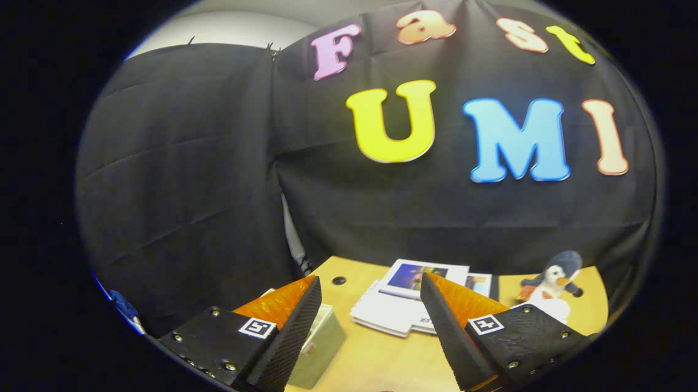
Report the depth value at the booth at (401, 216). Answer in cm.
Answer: I'd estimate 74.1 centimetres.
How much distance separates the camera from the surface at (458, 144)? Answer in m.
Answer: It's about 0.565 metres away.
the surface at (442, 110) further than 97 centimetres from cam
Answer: No.
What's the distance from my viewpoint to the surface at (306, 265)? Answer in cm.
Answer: Close to 121.8 centimetres.
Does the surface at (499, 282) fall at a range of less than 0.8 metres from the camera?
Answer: Yes.
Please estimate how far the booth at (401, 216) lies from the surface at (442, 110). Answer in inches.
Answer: approx 18.4 inches
